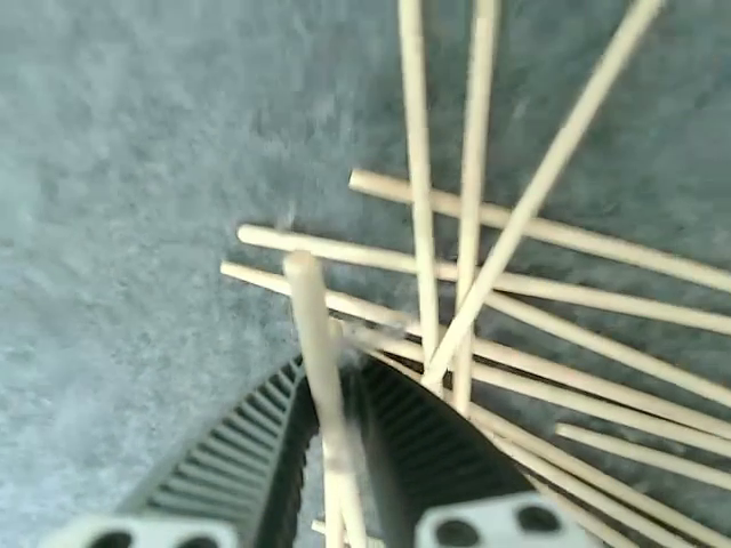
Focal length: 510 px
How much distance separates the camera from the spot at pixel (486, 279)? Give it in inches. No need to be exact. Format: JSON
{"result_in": 7}

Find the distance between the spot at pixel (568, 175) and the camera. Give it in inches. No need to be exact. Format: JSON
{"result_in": 6}

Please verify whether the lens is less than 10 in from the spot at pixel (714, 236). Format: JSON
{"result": true}

